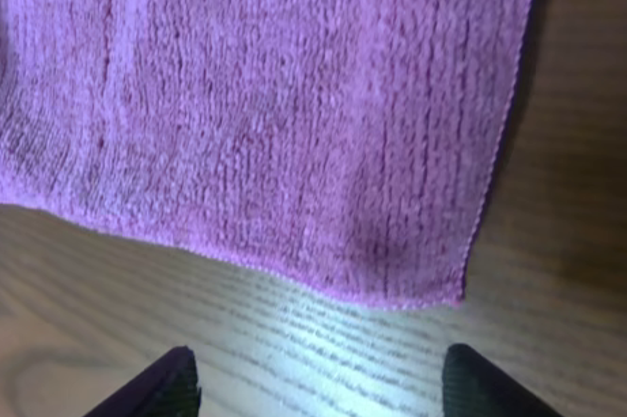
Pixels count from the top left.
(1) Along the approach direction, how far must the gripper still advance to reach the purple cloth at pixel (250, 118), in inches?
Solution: 3.2 in
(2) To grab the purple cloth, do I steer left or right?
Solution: left
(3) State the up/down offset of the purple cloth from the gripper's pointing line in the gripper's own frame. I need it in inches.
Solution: up 1.5 in
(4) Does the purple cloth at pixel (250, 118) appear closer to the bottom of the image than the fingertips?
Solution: no
